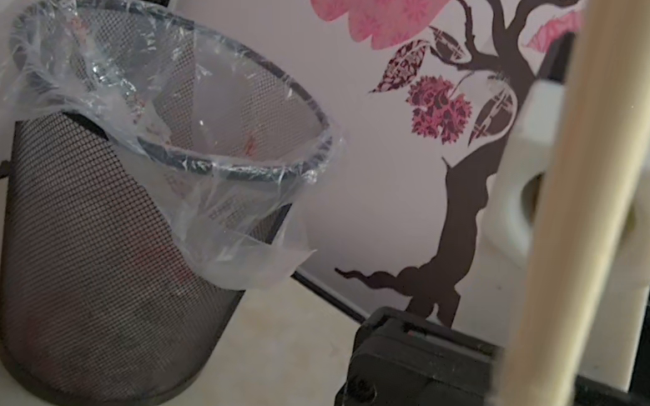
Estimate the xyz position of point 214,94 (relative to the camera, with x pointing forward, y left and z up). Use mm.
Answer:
(578, 99, 99)

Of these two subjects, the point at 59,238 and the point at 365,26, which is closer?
the point at 59,238

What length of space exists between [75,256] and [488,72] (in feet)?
1.580

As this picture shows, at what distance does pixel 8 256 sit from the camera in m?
0.493

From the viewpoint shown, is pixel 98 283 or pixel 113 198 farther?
pixel 98 283

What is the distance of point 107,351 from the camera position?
488 millimetres

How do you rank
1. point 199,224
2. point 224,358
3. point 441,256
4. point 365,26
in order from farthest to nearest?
point 441,256 > point 365,26 > point 224,358 > point 199,224

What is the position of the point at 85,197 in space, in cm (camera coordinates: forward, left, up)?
(41.8, 15.5, 0.3)

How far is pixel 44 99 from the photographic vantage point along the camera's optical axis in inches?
14.53

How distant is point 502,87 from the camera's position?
672 mm

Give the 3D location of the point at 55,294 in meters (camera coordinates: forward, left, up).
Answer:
(0.469, 0.195, -0.065)

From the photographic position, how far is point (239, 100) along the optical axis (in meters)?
0.577

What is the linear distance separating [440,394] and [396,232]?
25.92 inches

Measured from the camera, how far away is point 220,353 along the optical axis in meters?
0.633

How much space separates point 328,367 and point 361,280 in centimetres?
19.2

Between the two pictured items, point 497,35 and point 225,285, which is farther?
point 497,35

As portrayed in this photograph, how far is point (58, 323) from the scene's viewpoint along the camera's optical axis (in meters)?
0.481

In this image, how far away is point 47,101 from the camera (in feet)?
1.207

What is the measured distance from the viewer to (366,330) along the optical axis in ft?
0.540

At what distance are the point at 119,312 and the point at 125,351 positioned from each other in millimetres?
42

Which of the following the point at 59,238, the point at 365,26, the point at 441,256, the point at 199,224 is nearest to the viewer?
the point at 199,224

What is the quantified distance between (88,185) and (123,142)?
64 millimetres

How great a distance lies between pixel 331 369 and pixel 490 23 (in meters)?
0.434
